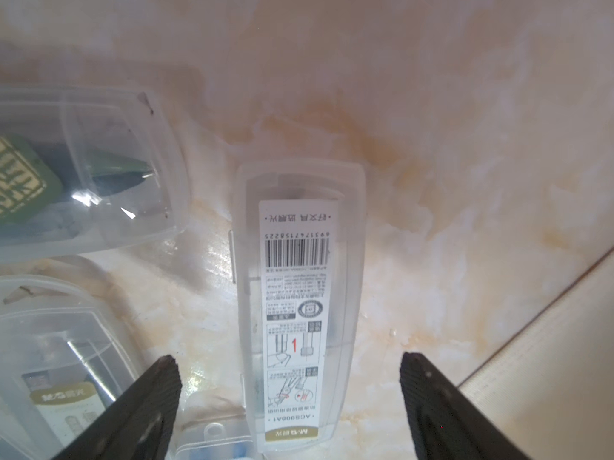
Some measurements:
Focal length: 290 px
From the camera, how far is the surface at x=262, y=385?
The camera is 117 mm from the surface at x=262, y=385.
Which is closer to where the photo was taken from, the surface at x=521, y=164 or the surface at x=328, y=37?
The surface at x=328, y=37 is closest.
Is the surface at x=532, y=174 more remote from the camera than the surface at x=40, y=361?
Yes.
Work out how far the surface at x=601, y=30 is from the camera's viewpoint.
The surface at x=601, y=30 sits about 97 mm away.
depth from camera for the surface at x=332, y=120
The depth is 94 mm.
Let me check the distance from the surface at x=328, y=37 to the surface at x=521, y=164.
Best guess: 87 mm.
